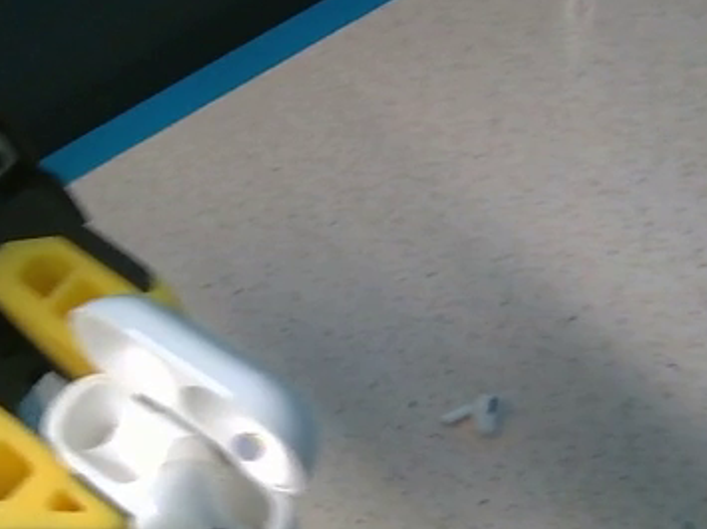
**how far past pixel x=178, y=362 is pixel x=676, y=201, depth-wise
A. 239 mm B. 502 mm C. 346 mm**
C.

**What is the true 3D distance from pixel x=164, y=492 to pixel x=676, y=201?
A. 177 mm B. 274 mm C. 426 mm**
C.

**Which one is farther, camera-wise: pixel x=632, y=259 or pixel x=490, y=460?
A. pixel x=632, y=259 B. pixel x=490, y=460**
A.

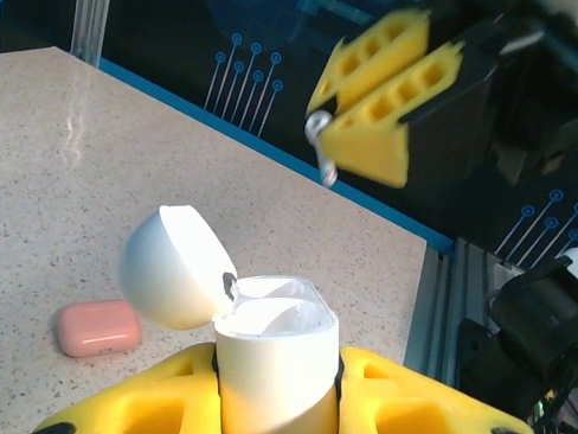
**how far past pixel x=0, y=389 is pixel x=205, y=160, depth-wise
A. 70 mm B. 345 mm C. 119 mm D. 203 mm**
B.

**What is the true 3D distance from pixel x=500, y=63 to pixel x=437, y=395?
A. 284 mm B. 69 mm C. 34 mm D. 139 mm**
D.

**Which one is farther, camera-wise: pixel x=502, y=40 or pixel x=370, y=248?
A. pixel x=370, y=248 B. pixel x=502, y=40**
A.

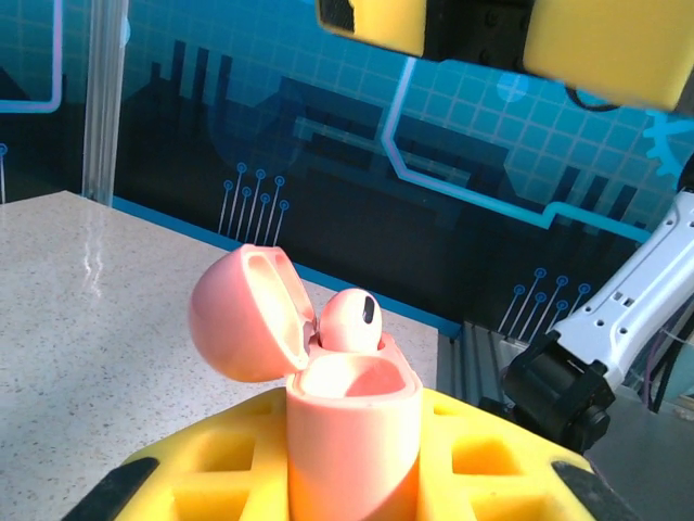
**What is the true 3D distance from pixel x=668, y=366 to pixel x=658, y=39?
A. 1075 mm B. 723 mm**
B.

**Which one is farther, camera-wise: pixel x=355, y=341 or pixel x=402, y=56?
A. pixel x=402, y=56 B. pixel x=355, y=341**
A.

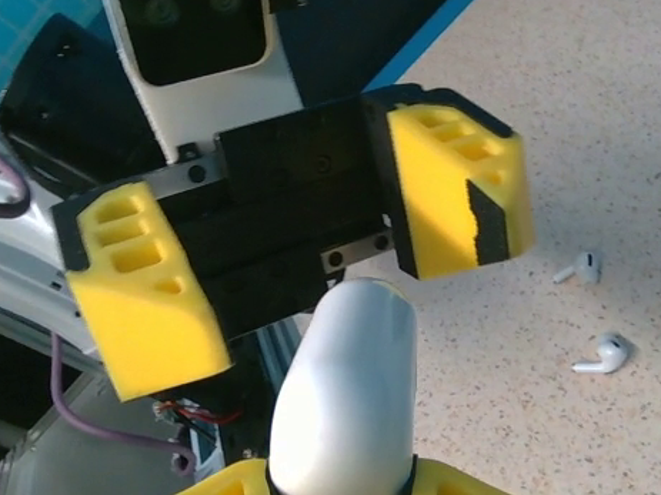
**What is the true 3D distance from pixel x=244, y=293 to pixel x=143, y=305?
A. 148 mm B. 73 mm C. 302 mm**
B.

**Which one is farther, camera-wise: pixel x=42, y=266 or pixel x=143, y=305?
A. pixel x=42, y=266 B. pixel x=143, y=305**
A.

